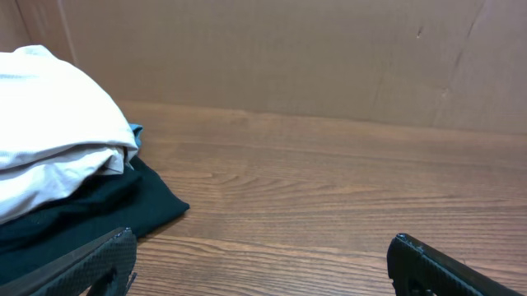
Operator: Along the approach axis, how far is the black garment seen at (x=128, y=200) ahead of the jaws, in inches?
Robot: 6.5
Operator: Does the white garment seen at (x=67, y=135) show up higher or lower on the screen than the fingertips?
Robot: Higher.
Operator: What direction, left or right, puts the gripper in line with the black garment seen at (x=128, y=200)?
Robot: left
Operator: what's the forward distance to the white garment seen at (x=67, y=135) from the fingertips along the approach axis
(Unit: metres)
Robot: 0.150
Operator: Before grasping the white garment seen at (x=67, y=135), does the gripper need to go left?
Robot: Yep.
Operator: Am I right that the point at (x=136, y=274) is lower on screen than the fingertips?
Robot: Yep.
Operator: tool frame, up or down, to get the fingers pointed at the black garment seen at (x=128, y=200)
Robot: down
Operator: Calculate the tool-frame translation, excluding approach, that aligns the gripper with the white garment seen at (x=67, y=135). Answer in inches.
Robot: 7.1 left; 0.9 down
